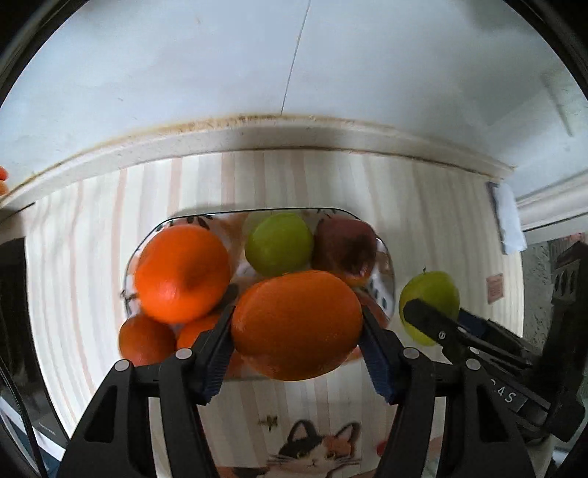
Seen from the camera, point [413, 240] lies at a depth of 26.8 cm.
Taking depth into account, point [294, 434] and point [413, 240] are 28.8 cm apart.
From the lens, point [134, 133] is about 17.7 cm away.
From the look of it, point [325, 145] is 25.7 cm from the camera.
Point [346, 226] is at a depth of 18.1 cm.
The distance between the lens and point [111, 291] is 19.1 cm.
